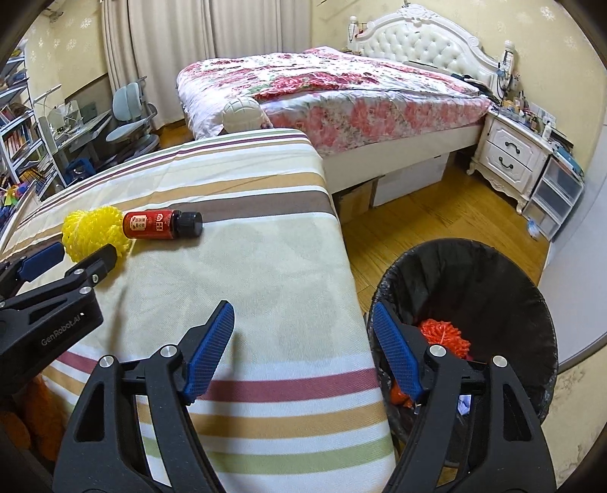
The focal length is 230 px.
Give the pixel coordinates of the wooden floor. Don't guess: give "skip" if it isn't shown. (424, 216)
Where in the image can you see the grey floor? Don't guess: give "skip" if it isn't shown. skip
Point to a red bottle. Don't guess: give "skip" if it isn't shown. (161, 224)
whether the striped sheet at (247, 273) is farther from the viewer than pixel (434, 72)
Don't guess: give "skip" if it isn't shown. no
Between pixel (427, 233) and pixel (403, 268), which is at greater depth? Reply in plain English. My answer is pixel (427, 233).
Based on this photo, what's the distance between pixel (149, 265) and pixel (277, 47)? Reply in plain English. Roughly 306.2 cm.
